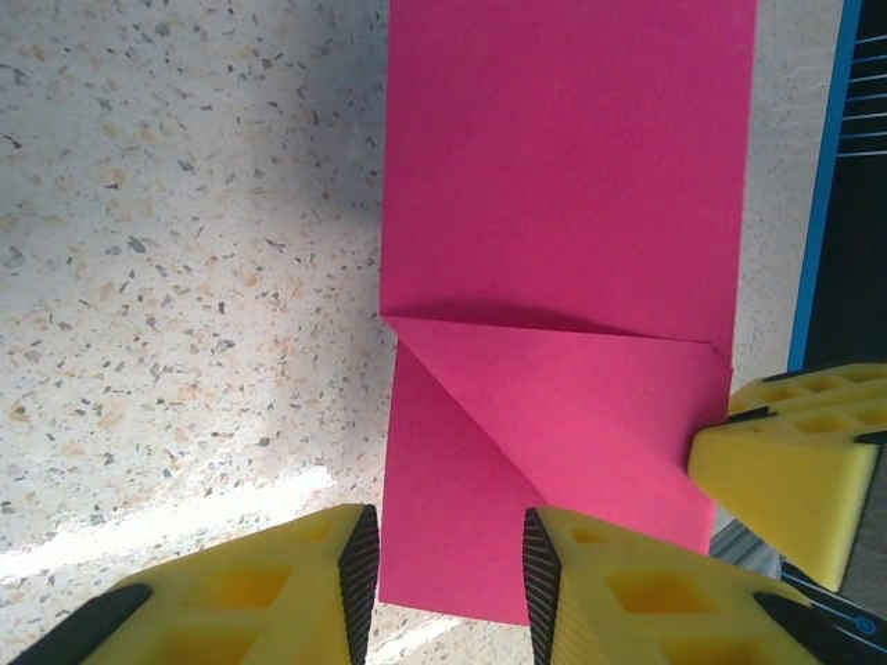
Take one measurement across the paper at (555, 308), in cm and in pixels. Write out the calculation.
True size ≈ 9.2 cm
Edge pixels: (381, 302), (732, 315)
Size in the image = sqrt((732 - 381)^2 + (315 - 302)^2) = 351 px
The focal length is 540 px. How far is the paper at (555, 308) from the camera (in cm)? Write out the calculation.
Distance from the camera = focal length * true size / size in the image = 540 * 9.2 / 351 = 14.2 cm
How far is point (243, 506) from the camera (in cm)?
18.2
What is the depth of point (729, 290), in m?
0.14
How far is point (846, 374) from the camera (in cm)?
15.4
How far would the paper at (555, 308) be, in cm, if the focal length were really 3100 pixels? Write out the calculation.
Distance from the camera = focal length * true size / size in the image = 3100 * 9.2 / 351 = 81.3 cm
